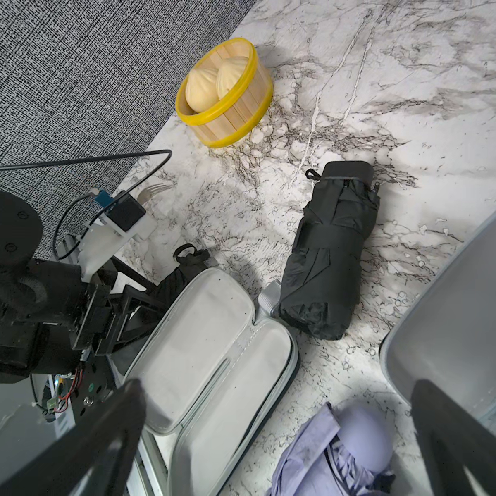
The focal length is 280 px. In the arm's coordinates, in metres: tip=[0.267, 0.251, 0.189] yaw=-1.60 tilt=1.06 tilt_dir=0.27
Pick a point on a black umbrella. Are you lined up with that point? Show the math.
Black umbrella: at (321, 280)
Where the gripper would land if lowered vertically: (378, 407)
Gap right in the picture: about -0.025 m
Gap up in the picture: about 0.091 m
Picture right, in the arm's axes = (cos(yaw), sin(yaw)) = (cos(-1.60), sin(-1.60)) = (-0.029, -1.000)
Picture up, in the arm's axes = (-sin(yaw), cos(yaw)) = (1.000, -0.029)
Move = gap right * picture right + gap up * picture up = -0.025 * (-0.029, -1.000) + 0.091 * (1.000, -0.029) = (0.092, 0.022) m
Target = tip + move = (0.267, 0.251) + (0.092, 0.022) = (0.359, 0.273) m
Length of the move = sqrt(0.092^2 + 0.022^2) = 0.095 m
Lined up (within 0.02 m)? 0.095 >= 0.02, so no
